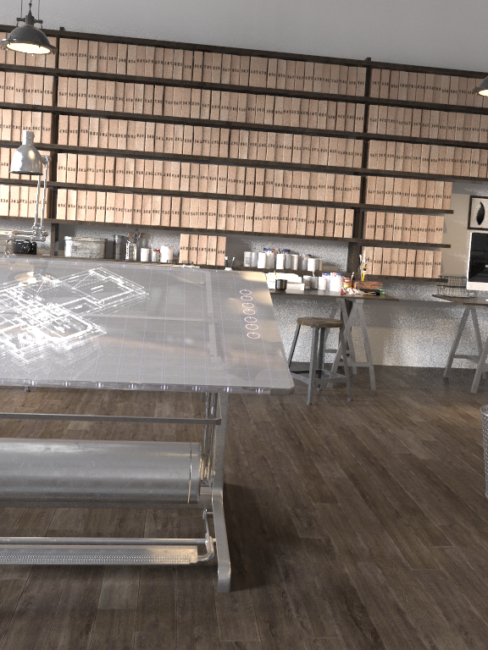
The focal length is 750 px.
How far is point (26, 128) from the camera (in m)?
5.534
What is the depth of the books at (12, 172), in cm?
557.2
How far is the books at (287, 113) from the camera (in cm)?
581.3
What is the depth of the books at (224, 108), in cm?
574.6
